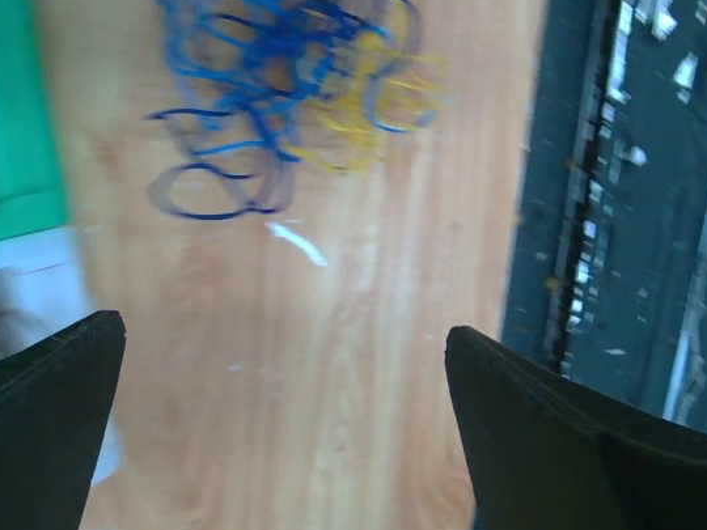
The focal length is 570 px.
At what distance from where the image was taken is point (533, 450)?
0.100 m

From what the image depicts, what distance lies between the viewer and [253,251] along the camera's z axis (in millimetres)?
277

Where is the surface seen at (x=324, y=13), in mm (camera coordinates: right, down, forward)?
(-14, -115, 257)

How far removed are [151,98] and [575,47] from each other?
0.673 feet

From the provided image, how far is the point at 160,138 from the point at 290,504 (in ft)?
0.686

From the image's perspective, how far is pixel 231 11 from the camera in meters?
0.249

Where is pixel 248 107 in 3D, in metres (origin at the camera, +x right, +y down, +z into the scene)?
(-0.050, -0.074, 0.260)

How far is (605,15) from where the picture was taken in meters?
0.285

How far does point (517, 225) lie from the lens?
1.015 feet

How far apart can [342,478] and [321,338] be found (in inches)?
3.31

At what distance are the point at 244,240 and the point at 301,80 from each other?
8.1 cm

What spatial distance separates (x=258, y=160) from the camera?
0.876 ft

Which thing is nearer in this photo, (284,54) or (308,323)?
(284,54)

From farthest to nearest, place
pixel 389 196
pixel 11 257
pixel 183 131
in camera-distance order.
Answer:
pixel 389 196 > pixel 183 131 > pixel 11 257

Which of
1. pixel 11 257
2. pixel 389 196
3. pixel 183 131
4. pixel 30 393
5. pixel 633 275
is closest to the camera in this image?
pixel 30 393

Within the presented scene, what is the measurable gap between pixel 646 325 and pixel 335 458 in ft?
0.601

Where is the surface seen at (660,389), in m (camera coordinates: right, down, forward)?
(0.169, 0.069, 0.334)

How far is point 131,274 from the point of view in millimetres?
268

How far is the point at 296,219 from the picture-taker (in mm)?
277

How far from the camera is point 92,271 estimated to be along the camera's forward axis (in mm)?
264

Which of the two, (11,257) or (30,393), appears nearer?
(30,393)

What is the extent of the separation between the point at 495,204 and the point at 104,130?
194 millimetres

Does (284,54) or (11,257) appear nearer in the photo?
(11,257)
